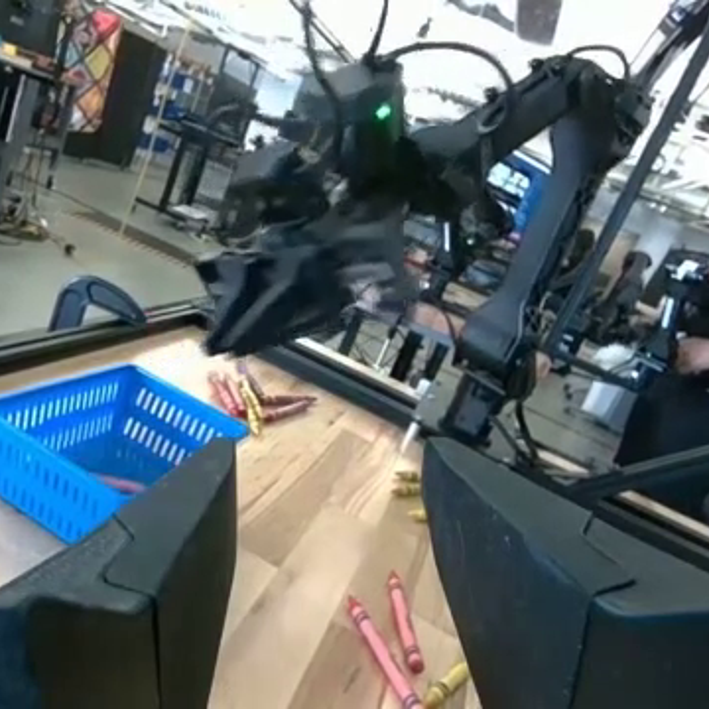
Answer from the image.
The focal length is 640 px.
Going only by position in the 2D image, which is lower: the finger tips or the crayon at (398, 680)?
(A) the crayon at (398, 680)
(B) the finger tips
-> A
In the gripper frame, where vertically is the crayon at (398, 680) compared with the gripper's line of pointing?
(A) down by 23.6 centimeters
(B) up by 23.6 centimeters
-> A
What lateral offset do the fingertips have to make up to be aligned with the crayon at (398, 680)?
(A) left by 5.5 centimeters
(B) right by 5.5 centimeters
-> B
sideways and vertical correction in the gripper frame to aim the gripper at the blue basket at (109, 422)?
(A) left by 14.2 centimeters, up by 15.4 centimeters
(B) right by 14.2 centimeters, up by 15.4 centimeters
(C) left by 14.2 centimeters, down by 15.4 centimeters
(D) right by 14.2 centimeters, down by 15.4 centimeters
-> C
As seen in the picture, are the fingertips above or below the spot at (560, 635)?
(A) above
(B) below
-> A
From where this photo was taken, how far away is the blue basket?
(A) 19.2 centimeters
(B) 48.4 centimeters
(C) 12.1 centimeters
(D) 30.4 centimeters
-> B
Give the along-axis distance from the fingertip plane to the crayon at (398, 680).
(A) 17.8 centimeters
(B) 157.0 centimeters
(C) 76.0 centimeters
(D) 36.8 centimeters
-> A
